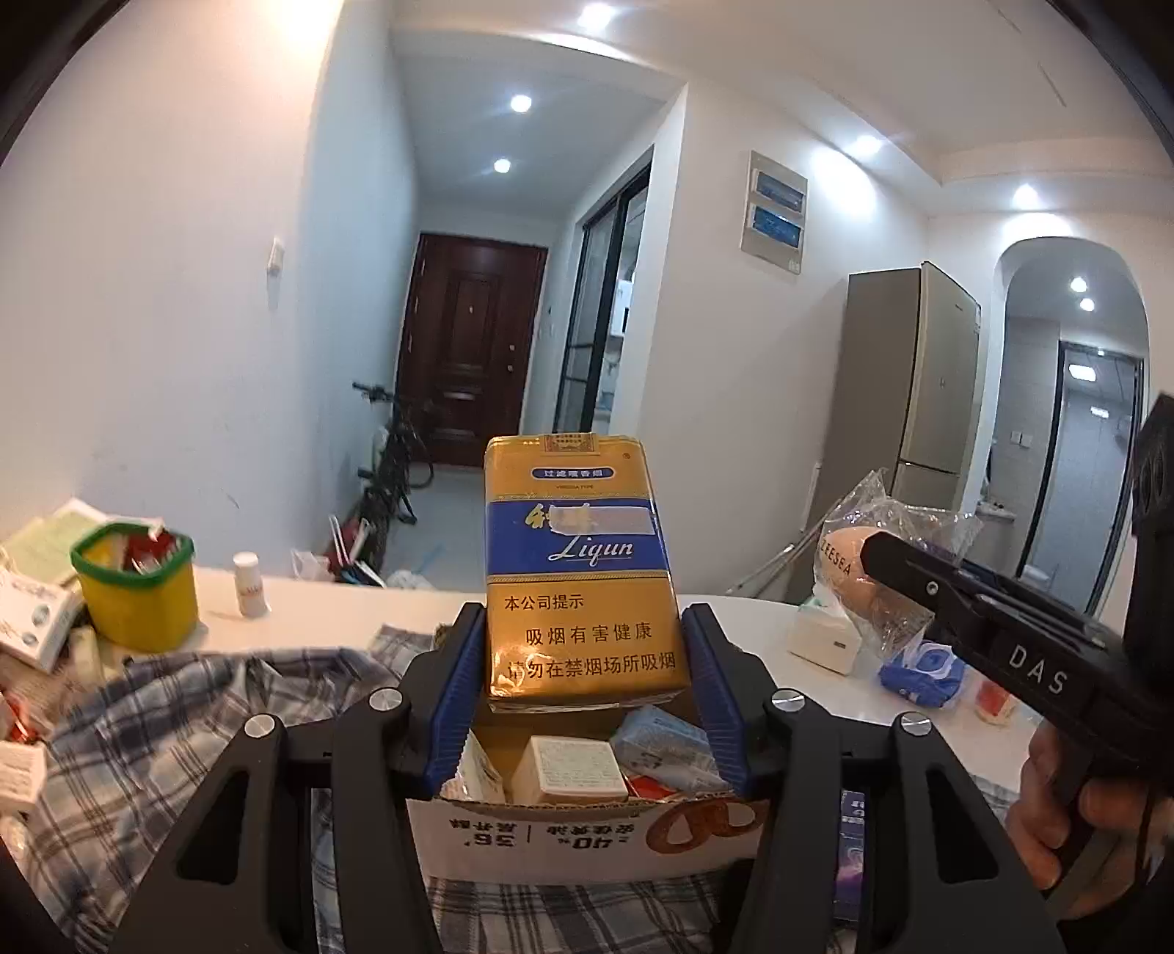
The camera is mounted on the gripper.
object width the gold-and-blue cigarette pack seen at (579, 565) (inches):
2
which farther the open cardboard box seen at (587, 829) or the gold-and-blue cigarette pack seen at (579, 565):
open cardboard box
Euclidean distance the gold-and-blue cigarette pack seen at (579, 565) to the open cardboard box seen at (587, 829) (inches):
6
